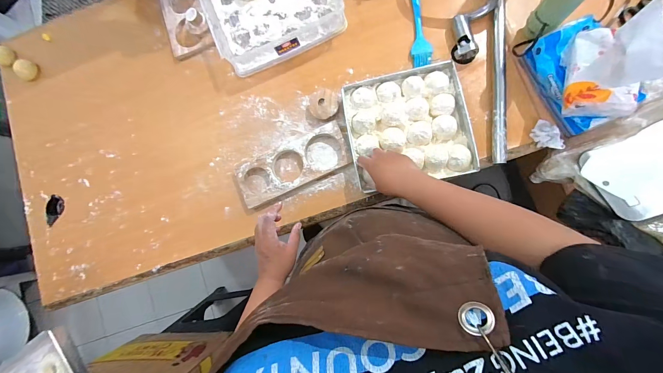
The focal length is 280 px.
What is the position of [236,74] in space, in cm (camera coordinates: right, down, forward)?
(-21.8, -25.7, 64.8)

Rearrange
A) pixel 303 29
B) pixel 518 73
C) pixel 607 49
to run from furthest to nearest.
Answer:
pixel 303 29
pixel 518 73
pixel 607 49

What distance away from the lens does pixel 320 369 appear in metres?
0.187

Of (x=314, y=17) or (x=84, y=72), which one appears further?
(x=84, y=72)

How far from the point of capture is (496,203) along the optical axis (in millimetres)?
371

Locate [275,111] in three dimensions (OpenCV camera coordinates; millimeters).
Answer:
(-126, -170, 634)

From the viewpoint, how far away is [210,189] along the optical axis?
634 millimetres

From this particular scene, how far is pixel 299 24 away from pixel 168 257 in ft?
1.988

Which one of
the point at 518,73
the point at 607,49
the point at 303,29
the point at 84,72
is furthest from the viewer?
the point at 84,72

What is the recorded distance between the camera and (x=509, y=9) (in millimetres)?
578

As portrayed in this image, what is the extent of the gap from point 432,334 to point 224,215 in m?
0.541

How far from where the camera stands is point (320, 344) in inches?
7.91

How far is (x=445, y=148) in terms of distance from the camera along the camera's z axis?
0.552 metres

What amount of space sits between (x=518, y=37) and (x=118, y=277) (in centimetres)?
100.9

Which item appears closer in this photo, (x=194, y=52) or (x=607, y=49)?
(x=607, y=49)

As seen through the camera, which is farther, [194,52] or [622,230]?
[194,52]

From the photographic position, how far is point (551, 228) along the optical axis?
32.3cm

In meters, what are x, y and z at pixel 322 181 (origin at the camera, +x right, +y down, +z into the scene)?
(-0.019, -0.011, 0.603)

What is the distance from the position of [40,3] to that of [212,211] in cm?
202.9

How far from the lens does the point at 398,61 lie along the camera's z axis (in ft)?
1.979

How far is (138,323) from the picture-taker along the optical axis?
1.402m

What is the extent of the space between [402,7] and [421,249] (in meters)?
0.584

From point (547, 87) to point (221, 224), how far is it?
2.281 ft
